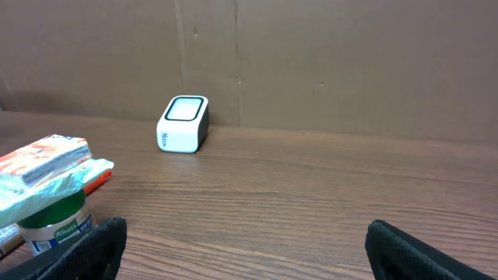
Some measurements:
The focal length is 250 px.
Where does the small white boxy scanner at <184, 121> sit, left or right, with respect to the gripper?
Left.
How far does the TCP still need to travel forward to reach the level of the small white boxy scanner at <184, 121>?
0.414 m.
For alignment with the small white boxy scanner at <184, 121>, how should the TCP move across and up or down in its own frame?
0.132 m to the left / 0.113 m down.
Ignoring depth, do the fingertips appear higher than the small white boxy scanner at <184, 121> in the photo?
No.
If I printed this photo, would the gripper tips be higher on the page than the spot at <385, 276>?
Yes.
